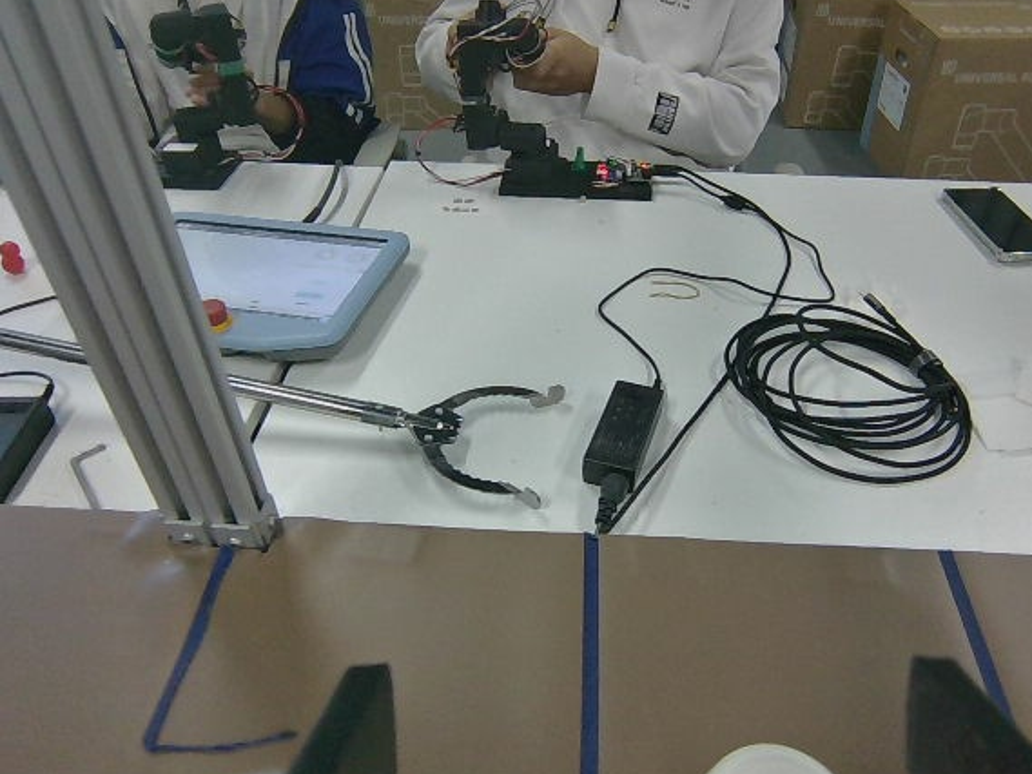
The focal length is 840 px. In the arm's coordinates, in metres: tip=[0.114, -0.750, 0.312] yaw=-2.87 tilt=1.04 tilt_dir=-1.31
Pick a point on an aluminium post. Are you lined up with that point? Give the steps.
Aluminium post: pixel (129, 303)
Going straight down, the gripper lands: below the image
Error right in the image ≈ -0.240 m
Error up in the image ≈ 0.272 m
Image right, in the arm's axes = (cos(yaw), sin(yaw)) = (cos(-2.87), sin(-2.87)) = (-0.963, -0.268)
Image up, in the arm's axes = (-sin(yaw), cos(yaw)) = (0.268, -0.963)
Move = error right · image right + error up · image up = -0.240 · (-0.963, -0.268) + 0.272 · (0.268, -0.963) = (0.304, -0.198) m
Target = tip + move = (0.114, -0.750) + (0.304, -0.198) = (0.418, -0.948) m
Length of the move = √(0.304² + (-0.198)²) = 0.363 m
Lined up (within 0.02 m)? 0.363 ≥ 0.02, so no
